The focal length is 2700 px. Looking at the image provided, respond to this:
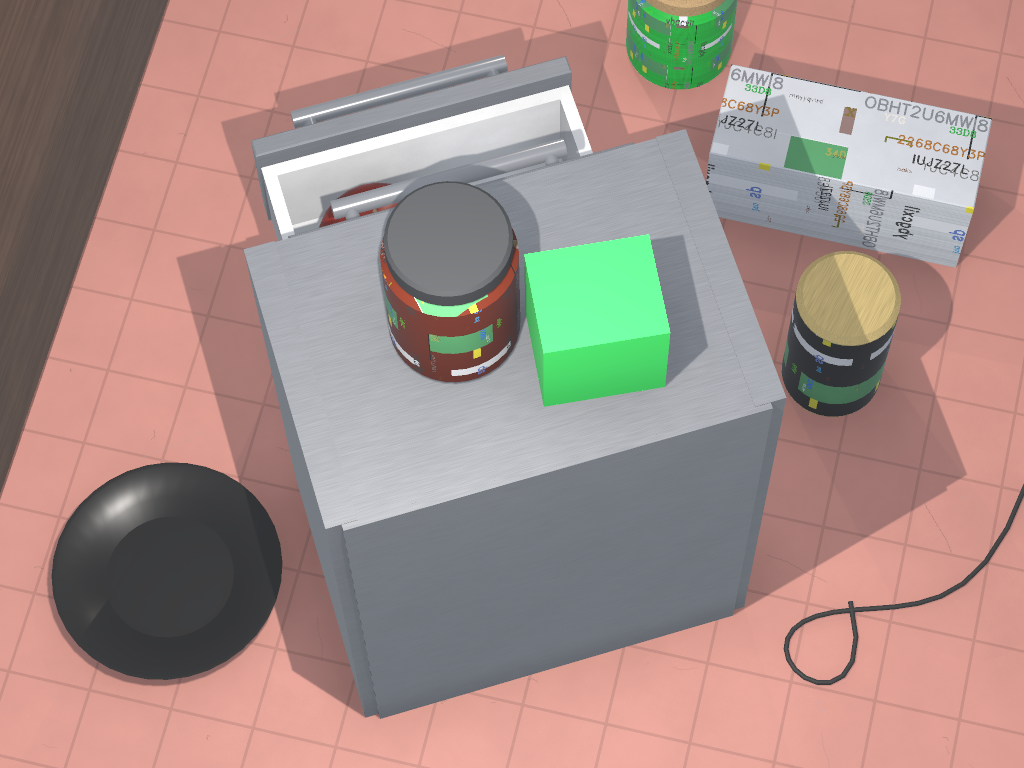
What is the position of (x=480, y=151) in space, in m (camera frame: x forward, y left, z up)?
(1.702, 0.020, 0.146)

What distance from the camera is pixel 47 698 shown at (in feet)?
5.65

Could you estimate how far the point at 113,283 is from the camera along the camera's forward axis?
1.84 m

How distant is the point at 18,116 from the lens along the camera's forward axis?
2191mm

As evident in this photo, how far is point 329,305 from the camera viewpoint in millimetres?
1459

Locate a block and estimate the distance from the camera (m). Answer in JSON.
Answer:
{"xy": [596, 320], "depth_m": 1.378}

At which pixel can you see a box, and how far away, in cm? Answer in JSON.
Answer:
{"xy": [846, 165], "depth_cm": 177.2}

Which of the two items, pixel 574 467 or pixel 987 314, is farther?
pixel 987 314

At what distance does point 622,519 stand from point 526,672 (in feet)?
0.77

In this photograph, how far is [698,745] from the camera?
1706mm

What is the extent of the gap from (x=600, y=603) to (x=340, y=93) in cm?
46.1

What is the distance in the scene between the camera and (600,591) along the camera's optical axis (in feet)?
5.31

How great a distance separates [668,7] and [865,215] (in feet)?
0.63

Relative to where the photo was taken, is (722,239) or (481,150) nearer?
(722,239)

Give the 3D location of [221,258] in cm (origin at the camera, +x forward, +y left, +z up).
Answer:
(184.9, 19.9, 8.6)

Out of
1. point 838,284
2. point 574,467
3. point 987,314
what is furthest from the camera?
point 987,314

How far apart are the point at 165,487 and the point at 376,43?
14.45 inches

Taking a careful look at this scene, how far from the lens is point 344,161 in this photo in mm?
1662

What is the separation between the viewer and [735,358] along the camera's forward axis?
1444 mm
